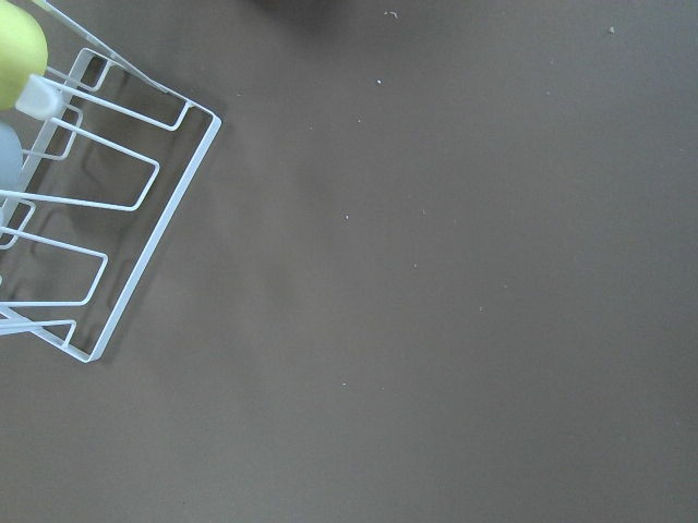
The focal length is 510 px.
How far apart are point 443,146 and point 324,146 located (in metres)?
0.09

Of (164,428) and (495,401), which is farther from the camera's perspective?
(164,428)

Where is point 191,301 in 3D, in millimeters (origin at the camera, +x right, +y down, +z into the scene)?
(-129, 30, 413)

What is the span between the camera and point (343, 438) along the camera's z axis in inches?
15.71

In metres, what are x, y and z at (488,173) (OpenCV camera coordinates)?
(0.107, -0.070, 0.391)

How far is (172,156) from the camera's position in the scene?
1.364ft

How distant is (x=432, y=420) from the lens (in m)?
0.39

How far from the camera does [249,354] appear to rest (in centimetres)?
40.8

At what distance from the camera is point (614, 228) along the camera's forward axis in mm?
381

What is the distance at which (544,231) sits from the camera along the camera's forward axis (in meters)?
0.39

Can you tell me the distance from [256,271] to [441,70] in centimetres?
21.5

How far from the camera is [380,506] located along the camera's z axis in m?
0.40

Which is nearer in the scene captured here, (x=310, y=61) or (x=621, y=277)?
(x=621, y=277)

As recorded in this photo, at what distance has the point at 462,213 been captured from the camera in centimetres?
39.2

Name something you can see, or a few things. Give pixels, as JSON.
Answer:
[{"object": "wire rack", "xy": [88, 218]}]

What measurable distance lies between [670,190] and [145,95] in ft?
1.37

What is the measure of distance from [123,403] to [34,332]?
0.09m
